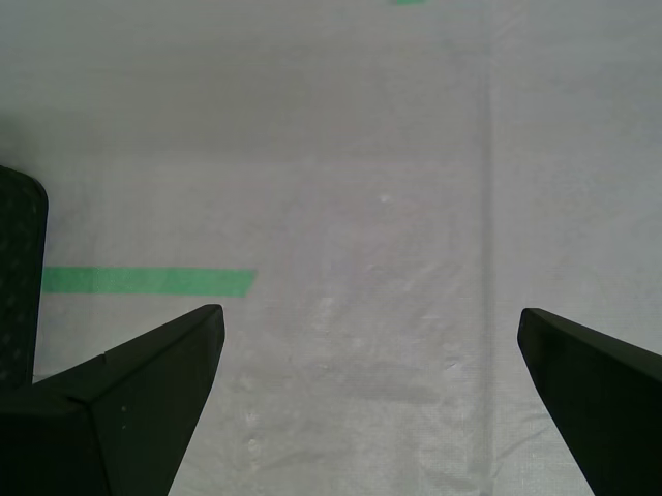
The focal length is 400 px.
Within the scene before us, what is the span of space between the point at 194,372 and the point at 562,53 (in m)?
0.316

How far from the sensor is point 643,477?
6.9cm

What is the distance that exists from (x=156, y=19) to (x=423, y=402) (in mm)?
334

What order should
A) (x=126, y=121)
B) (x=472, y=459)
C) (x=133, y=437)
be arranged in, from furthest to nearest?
(x=126, y=121)
(x=472, y=459)
(x=133, y=437)

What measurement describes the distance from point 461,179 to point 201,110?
0.192 m

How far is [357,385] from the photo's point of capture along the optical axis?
0.272 m

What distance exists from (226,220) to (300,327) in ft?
0.299

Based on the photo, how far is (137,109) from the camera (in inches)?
11.33

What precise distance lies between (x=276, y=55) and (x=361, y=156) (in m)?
0.096

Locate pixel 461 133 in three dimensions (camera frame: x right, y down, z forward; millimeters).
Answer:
(86, -81, 278)

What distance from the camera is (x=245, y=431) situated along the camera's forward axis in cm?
27.4

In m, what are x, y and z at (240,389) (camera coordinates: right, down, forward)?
(-0.068, 0.096, 0.275)

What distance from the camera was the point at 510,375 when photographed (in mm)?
268

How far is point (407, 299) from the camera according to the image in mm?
274

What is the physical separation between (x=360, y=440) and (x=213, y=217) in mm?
184

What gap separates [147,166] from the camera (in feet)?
0.936

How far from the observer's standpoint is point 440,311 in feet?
0.894

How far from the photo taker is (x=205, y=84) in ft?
0.940

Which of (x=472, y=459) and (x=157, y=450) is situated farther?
(x=472, y=459)

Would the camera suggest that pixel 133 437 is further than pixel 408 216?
No

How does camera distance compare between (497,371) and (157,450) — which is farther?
(497,371)

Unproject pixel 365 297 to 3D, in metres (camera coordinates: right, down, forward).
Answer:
(0.018, 0.032, 0.275)

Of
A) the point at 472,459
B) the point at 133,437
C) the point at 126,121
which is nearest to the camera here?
the point at 133,437
